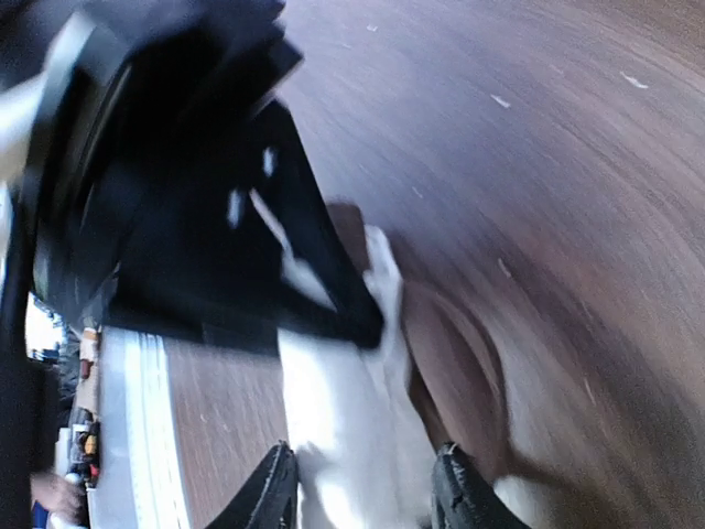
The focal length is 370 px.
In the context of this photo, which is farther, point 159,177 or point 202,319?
point 202,319

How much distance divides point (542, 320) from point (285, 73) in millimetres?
91

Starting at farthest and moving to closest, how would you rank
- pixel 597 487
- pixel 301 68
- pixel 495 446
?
pixel 301 68 > pixel 495 446 > pixel 597 487

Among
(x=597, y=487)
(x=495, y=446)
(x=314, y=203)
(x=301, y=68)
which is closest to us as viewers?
(x=597, y=487)

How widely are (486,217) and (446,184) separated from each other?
0.02 m

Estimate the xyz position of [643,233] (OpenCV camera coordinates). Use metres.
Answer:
(0.072, -0.007, 0.075)

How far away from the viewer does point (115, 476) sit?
0.34 m

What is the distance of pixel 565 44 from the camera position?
4.04 inches

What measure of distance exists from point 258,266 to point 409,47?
0.464 feet

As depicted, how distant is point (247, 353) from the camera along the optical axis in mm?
105

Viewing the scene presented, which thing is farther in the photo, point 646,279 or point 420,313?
point 420,313

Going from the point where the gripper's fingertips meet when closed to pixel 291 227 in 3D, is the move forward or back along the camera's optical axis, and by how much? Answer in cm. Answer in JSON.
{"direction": "forward", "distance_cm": 1.9}

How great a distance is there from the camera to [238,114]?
0.08 m

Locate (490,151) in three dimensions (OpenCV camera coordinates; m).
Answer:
(0.044, -0.037, 0.116)

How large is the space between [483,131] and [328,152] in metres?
0.09

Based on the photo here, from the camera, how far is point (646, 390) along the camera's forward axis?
2.56 inches

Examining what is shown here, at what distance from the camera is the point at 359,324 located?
11.5 cm

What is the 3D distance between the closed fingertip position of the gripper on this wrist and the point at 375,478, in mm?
11

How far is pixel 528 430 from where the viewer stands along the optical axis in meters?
0.08

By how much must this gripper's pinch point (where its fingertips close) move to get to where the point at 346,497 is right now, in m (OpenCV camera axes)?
(-0.005, 0.014, 0.001)

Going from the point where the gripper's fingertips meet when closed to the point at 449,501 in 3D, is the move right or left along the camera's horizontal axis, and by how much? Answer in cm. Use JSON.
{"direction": "right", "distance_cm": 2.0}

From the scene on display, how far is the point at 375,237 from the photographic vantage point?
143mm

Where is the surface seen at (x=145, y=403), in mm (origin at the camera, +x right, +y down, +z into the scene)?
(-197, 132, 292)

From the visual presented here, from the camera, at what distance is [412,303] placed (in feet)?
0.40

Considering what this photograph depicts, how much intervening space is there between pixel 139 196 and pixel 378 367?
8.6cm

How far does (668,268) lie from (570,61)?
0.253 ft

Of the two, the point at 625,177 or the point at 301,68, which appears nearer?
the point at 625,177
